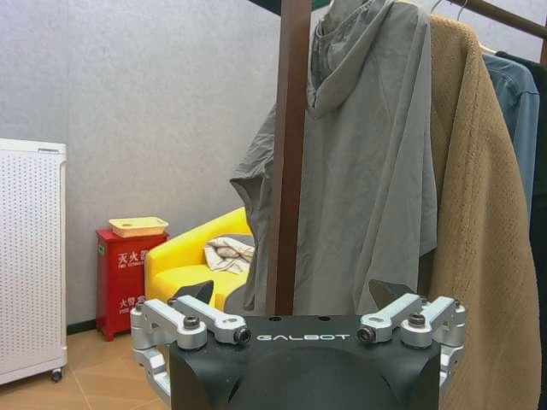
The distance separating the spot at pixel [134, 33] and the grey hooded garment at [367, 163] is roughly 6.5 feet.
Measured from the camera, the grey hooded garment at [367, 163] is 1.5 feet away.
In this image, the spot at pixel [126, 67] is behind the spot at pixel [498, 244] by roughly 4.9 feet.
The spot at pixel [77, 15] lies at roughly 5.6 feet from the camera.
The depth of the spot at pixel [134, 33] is 6.3 feet.
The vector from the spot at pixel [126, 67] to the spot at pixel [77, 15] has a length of 1.0 feet.
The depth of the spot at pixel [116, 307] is 5.8 feet.
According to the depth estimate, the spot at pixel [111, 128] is 6.2 feet from the camera.
